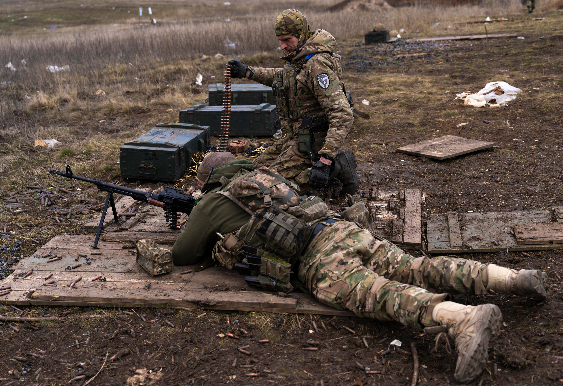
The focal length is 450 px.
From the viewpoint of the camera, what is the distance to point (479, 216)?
4.95 m

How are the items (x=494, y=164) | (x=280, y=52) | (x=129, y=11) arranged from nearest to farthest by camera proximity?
1. (x=494, y=164)
2. (x=280, y=52)
3. (x=129, y=11)

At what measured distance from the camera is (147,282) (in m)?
3.99

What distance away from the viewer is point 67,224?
566 centimetres

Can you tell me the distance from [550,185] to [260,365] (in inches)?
183

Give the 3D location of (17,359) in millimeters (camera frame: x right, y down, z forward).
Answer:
(-1919, 1208, 3283)

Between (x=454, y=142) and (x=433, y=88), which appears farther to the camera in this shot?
(x=433, y=88)

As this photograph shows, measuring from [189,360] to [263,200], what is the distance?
4.29ft

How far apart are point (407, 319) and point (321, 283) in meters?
0.70

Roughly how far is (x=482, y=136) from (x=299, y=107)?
4.26 meters

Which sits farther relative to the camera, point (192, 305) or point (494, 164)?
point (494, 164)

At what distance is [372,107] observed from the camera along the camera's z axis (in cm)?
1055

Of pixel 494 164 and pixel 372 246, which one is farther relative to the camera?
pixel 494 164

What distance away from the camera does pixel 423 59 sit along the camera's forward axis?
15.0 metres

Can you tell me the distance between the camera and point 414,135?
28.0ft

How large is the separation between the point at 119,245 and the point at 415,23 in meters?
21.3

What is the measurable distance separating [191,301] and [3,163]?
5.98 meters

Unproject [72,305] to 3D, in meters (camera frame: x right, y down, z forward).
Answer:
(-1.78, 0.95, 3.84)

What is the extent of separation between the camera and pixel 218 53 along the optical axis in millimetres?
16391

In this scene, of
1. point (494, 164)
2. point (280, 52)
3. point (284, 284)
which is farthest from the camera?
point (280, 52)

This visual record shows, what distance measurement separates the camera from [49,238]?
17.3ft

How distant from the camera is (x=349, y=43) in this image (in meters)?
19.3

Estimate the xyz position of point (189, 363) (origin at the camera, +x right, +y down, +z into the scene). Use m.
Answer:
(-0.64, 1.19, 3.16)
